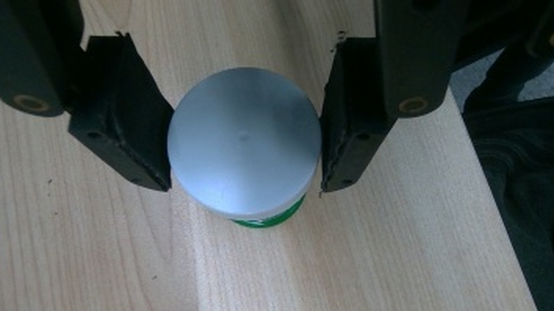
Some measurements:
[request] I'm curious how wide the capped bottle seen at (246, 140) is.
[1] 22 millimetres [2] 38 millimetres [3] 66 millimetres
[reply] 2
